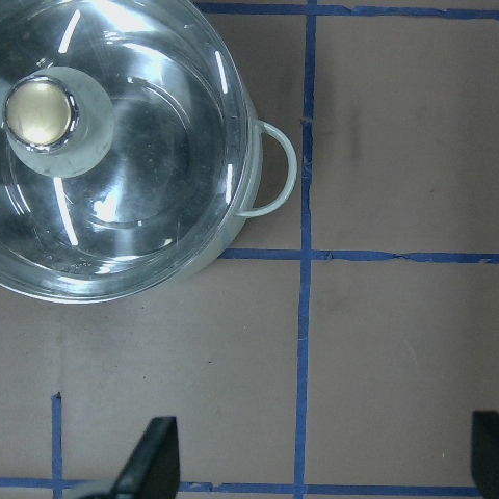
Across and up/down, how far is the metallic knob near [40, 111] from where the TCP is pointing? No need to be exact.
6 inches to the left / 5 inches up
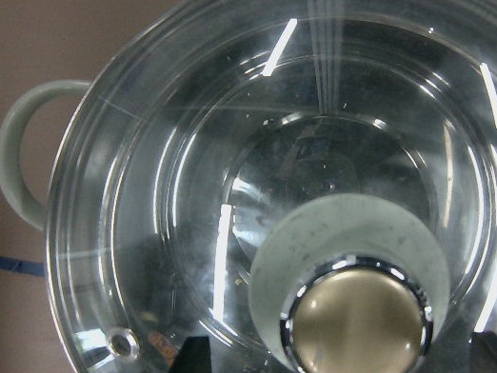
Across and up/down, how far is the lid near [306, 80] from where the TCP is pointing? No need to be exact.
0 inches to the left / 4 inches up
